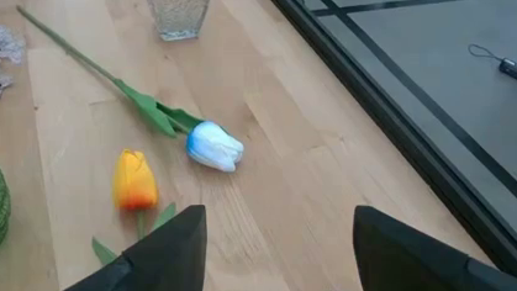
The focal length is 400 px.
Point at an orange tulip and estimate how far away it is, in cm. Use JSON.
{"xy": [135, 179], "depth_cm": 27.5}
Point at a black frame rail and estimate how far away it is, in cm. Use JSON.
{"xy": [367, 75], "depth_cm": 40.6}
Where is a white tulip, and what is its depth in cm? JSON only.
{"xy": [216, 144], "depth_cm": 31.6}
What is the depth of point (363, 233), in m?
0.098
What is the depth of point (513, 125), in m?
1.762
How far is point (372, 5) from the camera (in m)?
2.333
